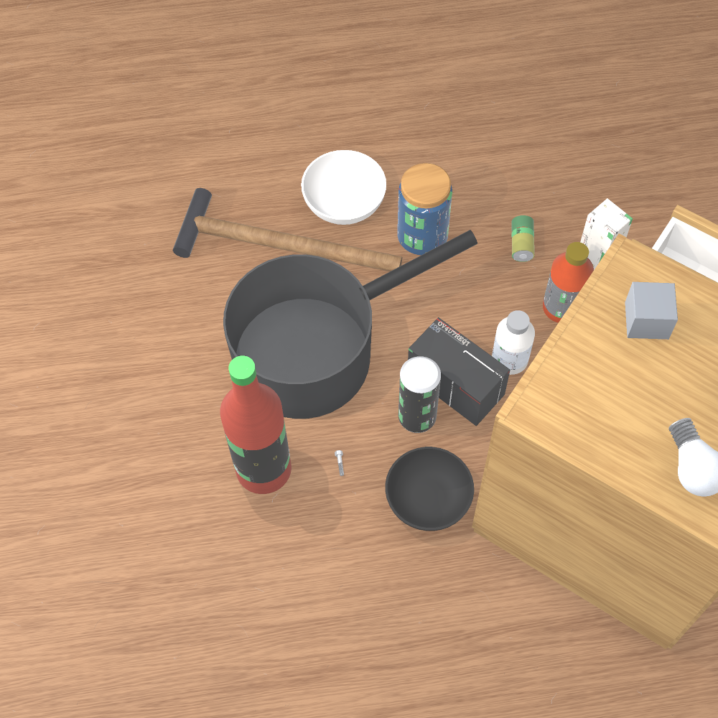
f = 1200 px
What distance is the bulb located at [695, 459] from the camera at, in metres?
Approx. 1.20 m
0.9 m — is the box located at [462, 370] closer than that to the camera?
No
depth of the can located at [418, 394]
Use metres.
Approx. 1.54 m
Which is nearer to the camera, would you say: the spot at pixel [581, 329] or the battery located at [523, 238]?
The spot at pixel [581, 329]
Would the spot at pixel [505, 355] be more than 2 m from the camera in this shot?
No
